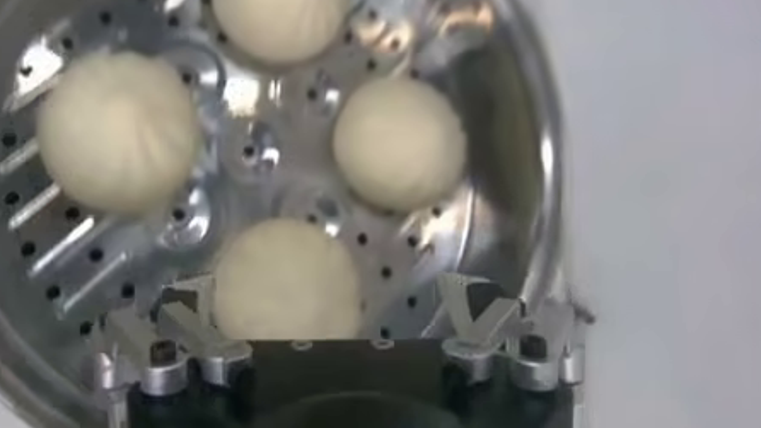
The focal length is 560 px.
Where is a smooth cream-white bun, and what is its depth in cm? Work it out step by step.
Location: (118, 125)
Endpoints: (38, 133), (200, 133)
Size in pixels = 200 - 38 = 162 px
Actual size: about 7.2 cm
Depth = focal length * actual size / size in pixels = 560 * 7.2 / 162 = 24.9 cm
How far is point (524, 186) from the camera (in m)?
0.30
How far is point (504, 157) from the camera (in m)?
0.31
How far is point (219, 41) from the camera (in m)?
0.32
